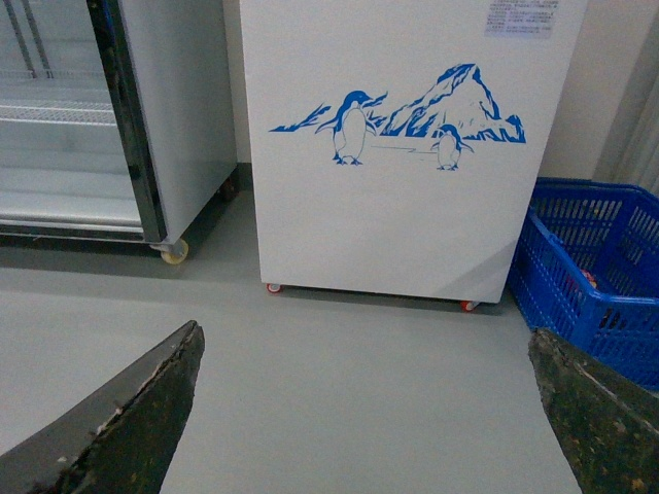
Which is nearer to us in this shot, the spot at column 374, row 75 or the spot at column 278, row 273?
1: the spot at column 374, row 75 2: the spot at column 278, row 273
1

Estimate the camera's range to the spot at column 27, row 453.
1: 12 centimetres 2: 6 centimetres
2

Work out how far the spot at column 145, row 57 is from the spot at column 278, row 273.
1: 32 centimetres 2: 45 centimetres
2

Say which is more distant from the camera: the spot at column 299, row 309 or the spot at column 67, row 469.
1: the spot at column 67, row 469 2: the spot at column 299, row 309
2

